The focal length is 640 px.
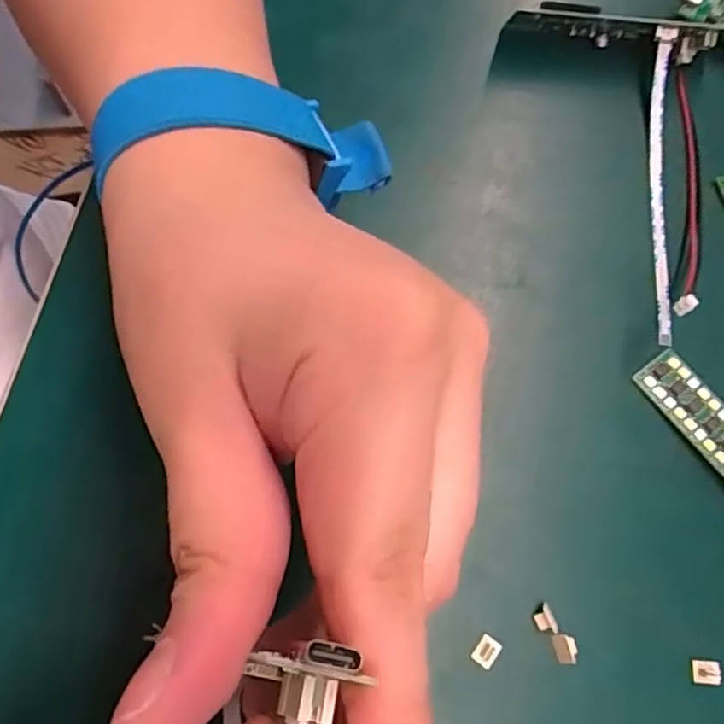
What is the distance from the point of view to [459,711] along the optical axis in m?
0.183

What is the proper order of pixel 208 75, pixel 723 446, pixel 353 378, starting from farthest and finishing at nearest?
pixel 723 446, pixel 208 75, pixel 353 378

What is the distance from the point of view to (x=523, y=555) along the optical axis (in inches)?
7.78

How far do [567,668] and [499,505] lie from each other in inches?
1.98

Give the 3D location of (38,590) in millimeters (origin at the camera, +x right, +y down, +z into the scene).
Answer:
(-94, 67, 185)

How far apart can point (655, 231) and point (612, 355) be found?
0.053 meters

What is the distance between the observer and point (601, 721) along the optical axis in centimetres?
18.5

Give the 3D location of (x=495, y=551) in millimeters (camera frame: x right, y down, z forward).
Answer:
(41, 59, 197)

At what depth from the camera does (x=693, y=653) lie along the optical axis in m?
0.193

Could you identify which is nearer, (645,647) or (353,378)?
(353,378)

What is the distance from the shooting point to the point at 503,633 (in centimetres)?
19.0

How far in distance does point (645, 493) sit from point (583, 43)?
0.177 metres

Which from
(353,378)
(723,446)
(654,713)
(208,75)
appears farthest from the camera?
(723,446)

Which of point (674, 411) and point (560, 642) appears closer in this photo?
point (560, 642)

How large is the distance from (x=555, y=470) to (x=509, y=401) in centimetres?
2.6

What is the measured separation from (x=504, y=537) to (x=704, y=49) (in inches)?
7.98

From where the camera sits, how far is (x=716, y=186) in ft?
0.791

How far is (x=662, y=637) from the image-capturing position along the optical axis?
194mm

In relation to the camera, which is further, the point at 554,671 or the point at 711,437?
the point at 711,437

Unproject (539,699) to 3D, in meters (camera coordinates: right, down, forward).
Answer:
(0.052, 0.099, 0.185)

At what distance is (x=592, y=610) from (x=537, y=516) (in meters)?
0.032

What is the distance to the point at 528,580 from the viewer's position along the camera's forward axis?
7.68 inches

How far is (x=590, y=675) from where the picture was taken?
18.8 cm
